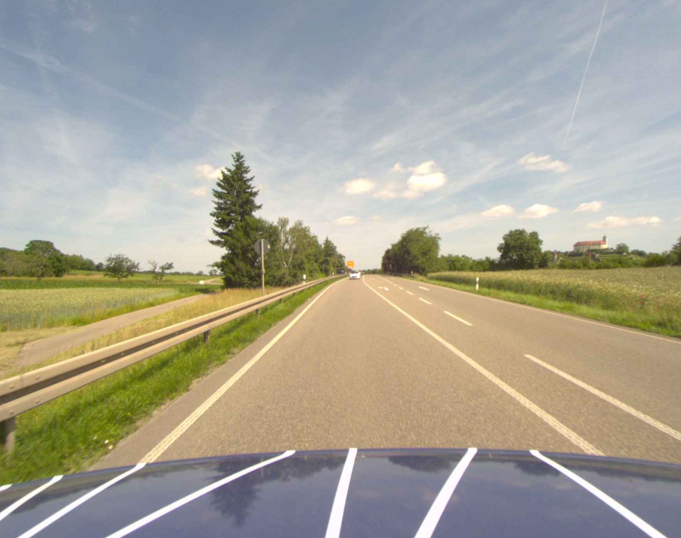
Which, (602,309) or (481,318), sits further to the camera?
(602,309)

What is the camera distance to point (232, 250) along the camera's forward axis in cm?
4887

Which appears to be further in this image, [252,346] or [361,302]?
[361,302]

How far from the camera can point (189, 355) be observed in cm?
632

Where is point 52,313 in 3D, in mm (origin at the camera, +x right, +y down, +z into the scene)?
(-18099, 2782, 22970)

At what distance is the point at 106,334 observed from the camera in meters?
19.7

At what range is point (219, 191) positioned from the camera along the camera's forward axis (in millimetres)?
52900

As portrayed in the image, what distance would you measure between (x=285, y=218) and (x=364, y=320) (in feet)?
174

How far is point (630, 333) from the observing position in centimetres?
874

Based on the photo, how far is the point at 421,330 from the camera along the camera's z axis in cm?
925

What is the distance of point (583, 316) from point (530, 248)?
60.4m

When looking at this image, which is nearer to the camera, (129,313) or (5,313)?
(5,313)

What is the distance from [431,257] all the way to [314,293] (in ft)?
169

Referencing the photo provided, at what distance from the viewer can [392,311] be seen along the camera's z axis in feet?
44.6

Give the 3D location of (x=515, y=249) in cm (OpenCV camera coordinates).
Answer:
(3310, -357, 6558)

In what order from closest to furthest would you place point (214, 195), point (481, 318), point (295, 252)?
point (481, 318)
point (214, 195)
point (295, 252)

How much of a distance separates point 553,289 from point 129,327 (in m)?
23.9

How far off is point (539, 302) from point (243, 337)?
1342cm

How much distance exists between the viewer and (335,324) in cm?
1085

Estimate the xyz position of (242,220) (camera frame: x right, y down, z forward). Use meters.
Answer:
(-15.29, -7.64, 56.12)

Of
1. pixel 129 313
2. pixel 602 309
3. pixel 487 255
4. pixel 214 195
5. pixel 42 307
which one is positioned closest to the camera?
pixel 602 309

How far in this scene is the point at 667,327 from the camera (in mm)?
8081

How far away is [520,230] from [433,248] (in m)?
16.7
